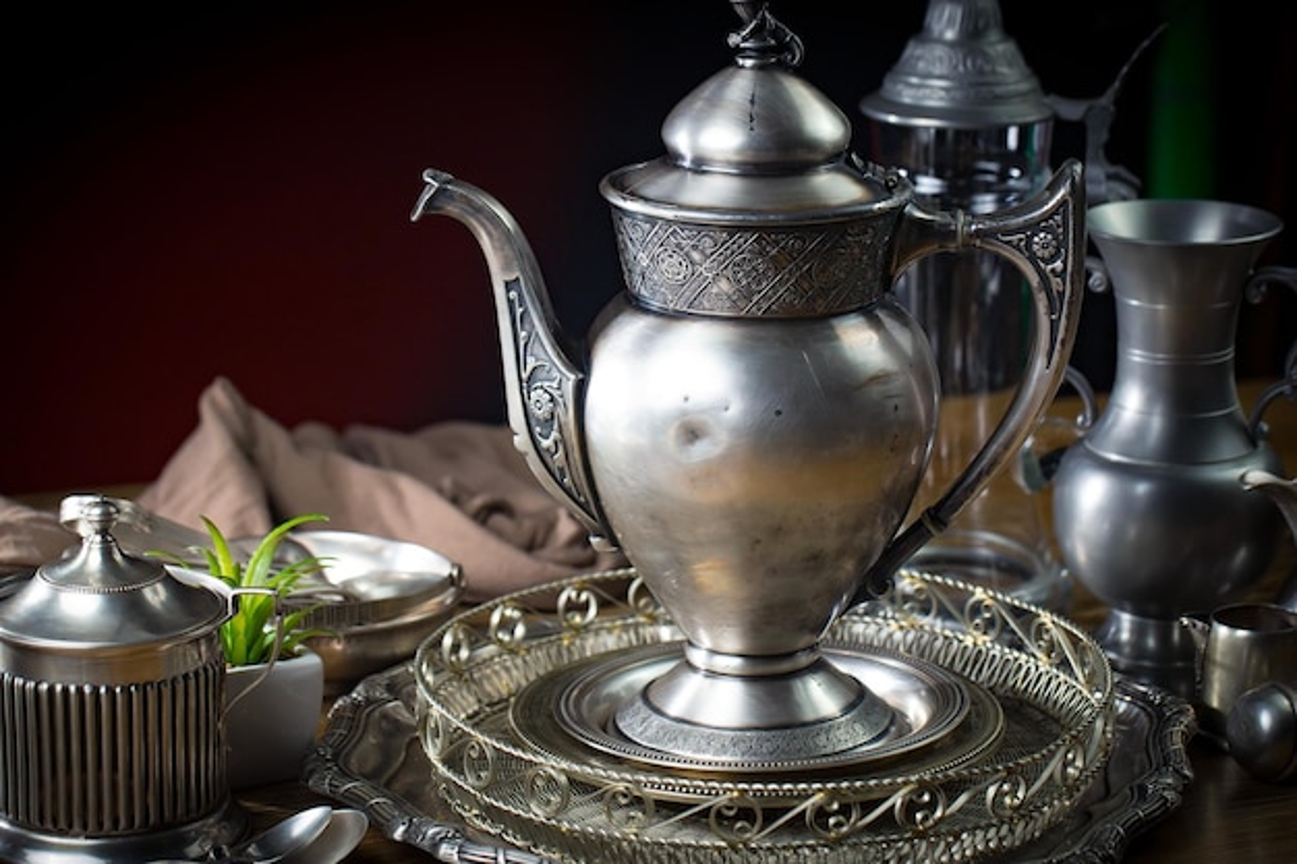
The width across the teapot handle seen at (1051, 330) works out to 0.07 m.
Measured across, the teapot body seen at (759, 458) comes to 0.13 m.
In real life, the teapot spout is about 0.16 m long.
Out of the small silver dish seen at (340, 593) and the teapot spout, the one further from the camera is the small silver dish.
